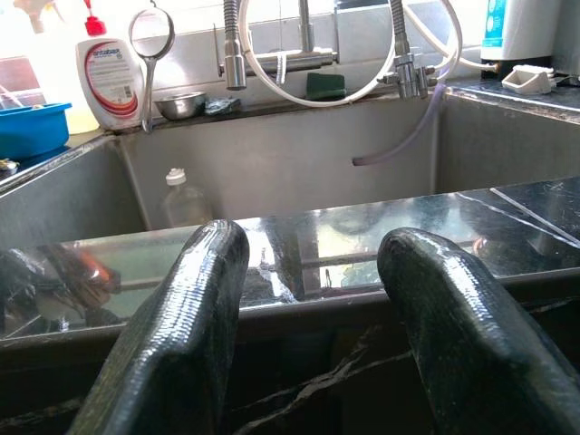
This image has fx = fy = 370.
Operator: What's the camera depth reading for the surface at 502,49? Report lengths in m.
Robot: That's 0.497 m.
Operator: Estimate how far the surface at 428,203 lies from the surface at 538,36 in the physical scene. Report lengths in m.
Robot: Roughly 0.428 m in a straight line.
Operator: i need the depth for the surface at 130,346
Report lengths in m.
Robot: Approximately 0.058 m.
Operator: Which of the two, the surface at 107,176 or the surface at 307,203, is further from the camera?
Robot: The surface at 307,203 is further away.
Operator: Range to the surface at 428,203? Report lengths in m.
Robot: Approximately 0.201 m.
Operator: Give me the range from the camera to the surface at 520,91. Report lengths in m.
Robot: Close to 0.415 m.
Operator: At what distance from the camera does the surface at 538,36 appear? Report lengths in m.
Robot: I'd say 0.472 m.
